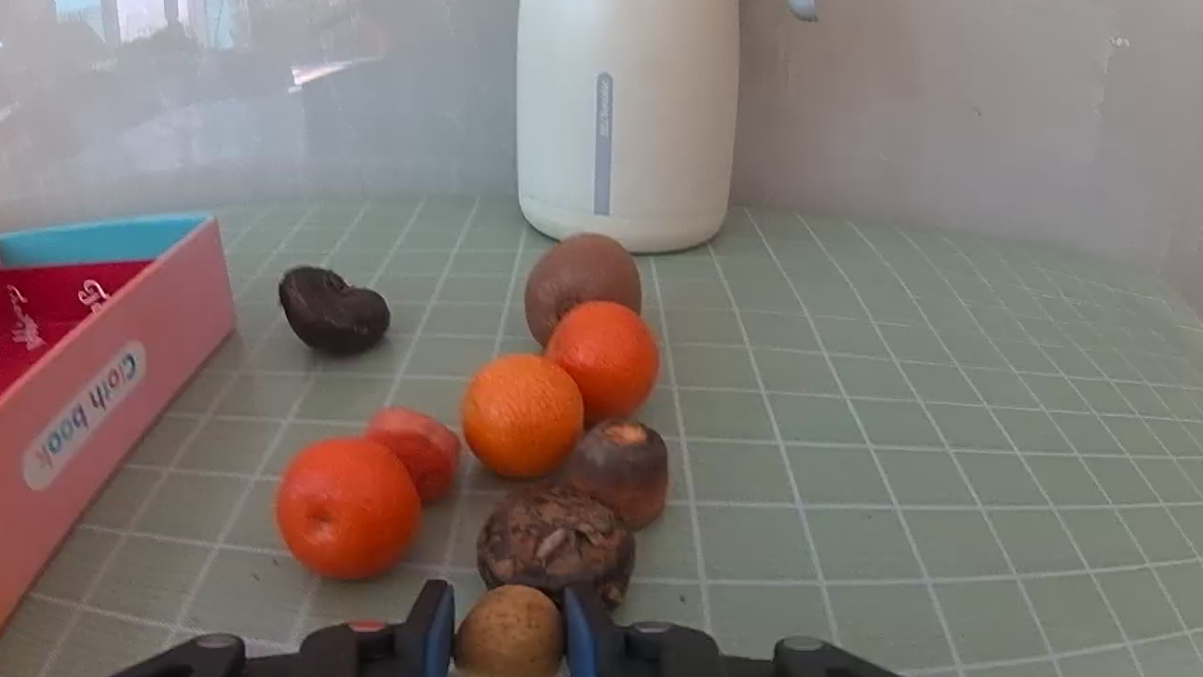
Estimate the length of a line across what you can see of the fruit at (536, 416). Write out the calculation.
Actual span ≈ 3.8 cm
Opposite edges: (460, 416), (584, 416)
Span in pixels = 584 - 460 = 124 px
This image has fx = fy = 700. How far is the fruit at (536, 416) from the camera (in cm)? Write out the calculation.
Depth = focal length · actual span / span in pixels = 700 · 3.8 / 124 = 21.5 cm
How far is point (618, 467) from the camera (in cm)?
19.4
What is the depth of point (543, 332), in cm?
26.8
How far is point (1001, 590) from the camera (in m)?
0.172
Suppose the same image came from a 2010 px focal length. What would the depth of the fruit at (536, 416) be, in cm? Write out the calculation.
Depth = focal length · actual span / span in pixels = 2010 · 3.8 / 124 = 61.6 cm
